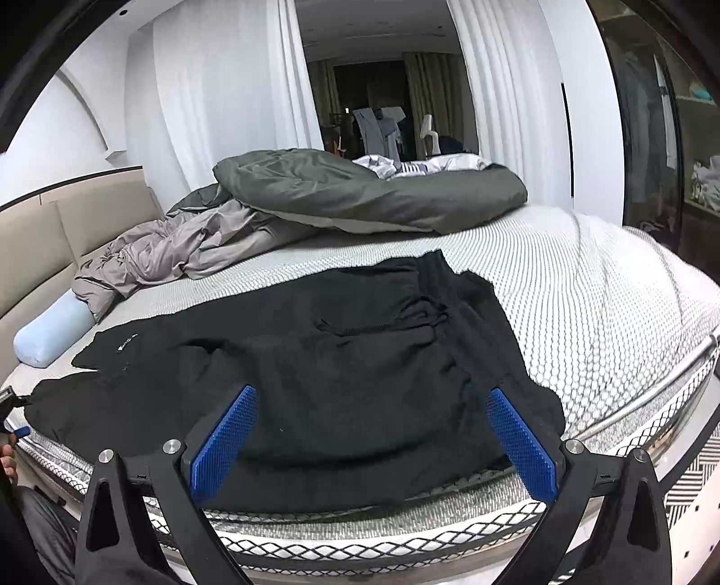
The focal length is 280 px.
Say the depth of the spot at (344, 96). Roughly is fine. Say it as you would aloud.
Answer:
three thousand one hundred forty-eight millimetres
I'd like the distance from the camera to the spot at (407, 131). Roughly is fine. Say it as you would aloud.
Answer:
three thousand five hundred twenty-three millimetres
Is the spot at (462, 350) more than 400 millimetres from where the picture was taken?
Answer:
no
